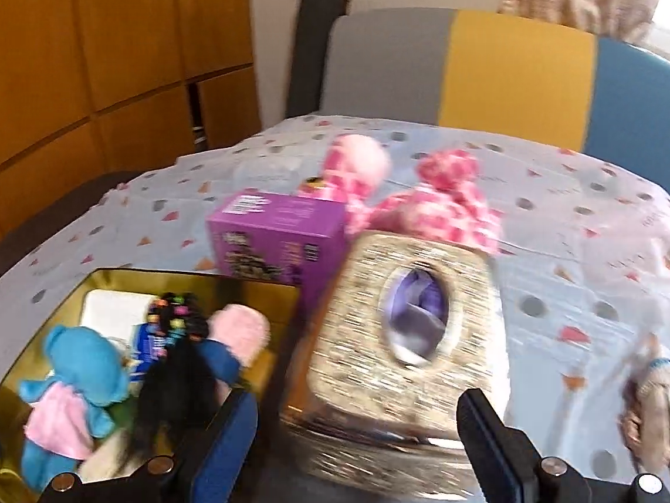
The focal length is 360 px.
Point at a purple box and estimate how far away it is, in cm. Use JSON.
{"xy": [267, 236], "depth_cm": 29.4}
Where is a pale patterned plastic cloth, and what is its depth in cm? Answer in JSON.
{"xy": [599, 263], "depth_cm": 41.9}
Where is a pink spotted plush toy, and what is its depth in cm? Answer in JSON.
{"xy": [362, 159], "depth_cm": 36.5}
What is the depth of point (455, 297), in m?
0.221
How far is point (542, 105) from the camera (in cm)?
69.9
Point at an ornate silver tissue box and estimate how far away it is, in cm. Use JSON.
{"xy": [408, 331], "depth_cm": 20.0}
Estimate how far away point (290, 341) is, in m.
0.322
